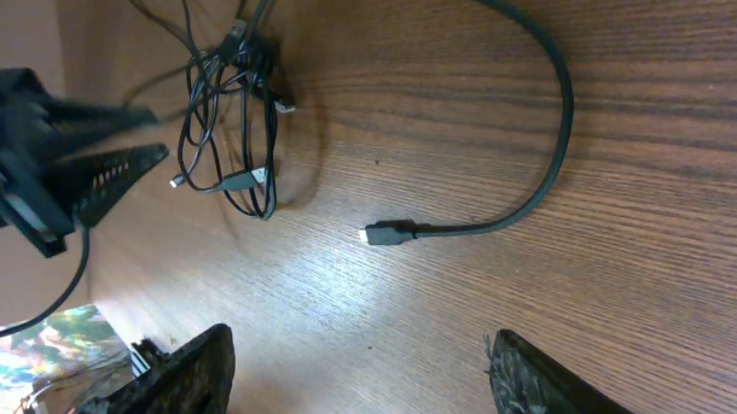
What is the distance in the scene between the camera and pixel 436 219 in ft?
0.67

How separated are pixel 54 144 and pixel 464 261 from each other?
0.808 feet

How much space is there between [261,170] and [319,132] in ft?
0.24

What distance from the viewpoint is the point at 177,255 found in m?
0.46

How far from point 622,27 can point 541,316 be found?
11.9 centimetres

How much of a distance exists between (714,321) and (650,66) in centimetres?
9.0

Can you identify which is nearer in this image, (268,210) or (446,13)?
(446,13)

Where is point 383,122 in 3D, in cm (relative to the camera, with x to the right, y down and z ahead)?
(0.8, -4.7, 21.9)

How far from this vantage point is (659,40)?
133 millimetres

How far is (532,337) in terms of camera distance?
177 mm

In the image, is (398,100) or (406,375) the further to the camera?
(406,375)

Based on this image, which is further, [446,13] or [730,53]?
[446,13]

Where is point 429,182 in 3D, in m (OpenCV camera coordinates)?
(0.032, -0.013, 0.204)

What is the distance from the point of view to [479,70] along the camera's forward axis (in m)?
0.18

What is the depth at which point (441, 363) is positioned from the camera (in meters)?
0.21

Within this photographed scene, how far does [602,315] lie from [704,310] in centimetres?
3.2

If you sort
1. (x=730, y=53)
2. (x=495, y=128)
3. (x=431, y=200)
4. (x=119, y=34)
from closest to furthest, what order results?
1. (x=730, y=53)
2. (x=495, y=128)
3. (x=431, y=200)
4. (x=119, y=34)

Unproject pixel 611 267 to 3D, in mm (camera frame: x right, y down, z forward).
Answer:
(94, 23, 151)

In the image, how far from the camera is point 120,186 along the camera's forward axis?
27.7 cm

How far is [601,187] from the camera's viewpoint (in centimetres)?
15.0

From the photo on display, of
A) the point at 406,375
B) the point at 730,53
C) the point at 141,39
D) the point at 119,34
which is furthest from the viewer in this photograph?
the point at 119,34

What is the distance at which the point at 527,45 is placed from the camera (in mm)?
162

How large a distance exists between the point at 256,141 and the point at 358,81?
0.389ft
